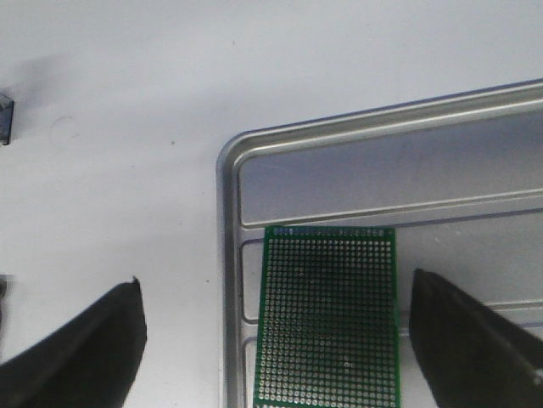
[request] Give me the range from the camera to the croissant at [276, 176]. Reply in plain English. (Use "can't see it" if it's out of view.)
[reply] can't see it
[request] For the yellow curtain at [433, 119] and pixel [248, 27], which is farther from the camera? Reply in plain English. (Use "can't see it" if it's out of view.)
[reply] can't see it
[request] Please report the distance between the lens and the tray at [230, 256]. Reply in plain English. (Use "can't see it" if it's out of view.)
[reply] Approximately 20.4 cm.
